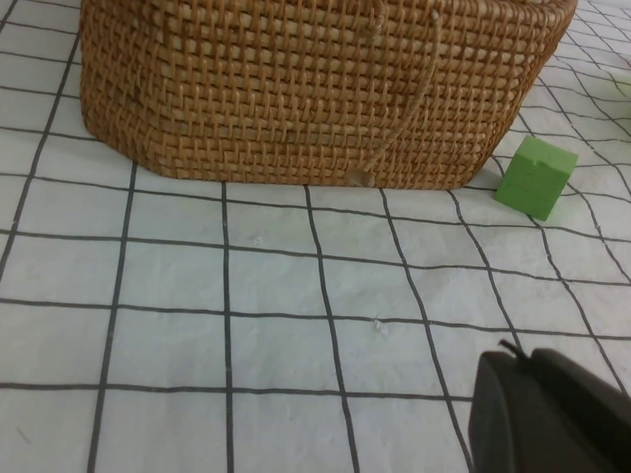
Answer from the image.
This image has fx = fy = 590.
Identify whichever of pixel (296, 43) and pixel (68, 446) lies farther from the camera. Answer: Pixel (296, 43), it's more distant.
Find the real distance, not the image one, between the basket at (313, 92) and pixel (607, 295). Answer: Approximately 20.5 cm.
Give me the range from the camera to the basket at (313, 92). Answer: Somewhere near 30.8 cm.
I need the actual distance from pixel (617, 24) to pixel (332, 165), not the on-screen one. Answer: My estimate is 60.1 cm.
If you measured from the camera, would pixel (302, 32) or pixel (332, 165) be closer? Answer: Closer: pixel (302, 32)
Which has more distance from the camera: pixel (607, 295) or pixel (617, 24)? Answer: Pixel (617, 24), by depth.
